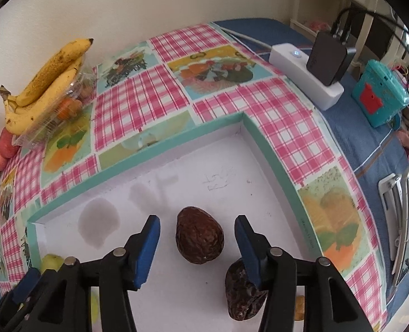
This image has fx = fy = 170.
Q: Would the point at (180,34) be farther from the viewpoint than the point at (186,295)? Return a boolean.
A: True
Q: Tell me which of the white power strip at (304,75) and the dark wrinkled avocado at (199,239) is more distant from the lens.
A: The white power strip.
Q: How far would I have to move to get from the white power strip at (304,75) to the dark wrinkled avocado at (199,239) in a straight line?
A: Around 22.0 cm.
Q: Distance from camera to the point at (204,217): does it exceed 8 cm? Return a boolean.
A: True
